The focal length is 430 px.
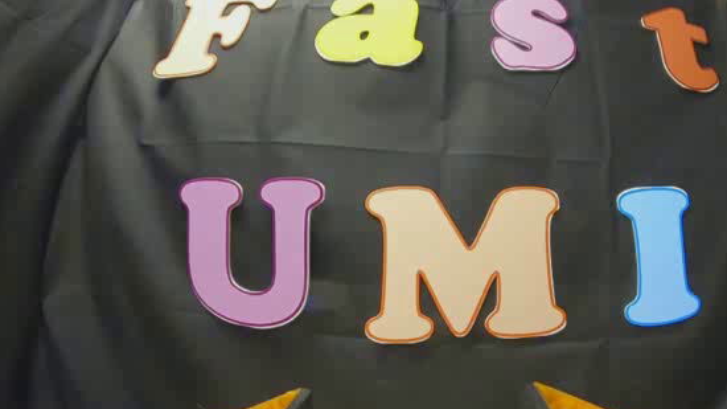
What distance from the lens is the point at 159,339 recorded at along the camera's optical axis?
0.762m

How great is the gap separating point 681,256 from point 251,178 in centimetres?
82.4

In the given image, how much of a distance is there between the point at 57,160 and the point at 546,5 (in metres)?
1.164

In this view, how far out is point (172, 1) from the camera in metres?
0.931

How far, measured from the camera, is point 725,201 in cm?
61.3

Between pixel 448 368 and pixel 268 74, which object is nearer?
pixel 448 368

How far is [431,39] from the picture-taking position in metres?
0.766

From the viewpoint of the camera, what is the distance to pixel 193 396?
742mm

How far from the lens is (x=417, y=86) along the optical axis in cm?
75.1

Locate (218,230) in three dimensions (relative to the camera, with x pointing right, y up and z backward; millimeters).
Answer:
(-271, -54, -755)

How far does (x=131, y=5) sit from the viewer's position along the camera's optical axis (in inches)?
37.56

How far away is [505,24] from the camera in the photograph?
751 mm

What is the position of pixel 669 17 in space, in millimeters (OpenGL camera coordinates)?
(676, 494, -685)

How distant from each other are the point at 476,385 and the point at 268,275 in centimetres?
42.7

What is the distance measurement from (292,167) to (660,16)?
885 millimetres

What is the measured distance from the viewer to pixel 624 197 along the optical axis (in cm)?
65.3

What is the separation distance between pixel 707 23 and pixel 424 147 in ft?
2.677

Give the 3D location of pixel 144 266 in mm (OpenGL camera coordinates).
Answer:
(-455, -141, -782)

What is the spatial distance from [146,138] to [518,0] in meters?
0.861
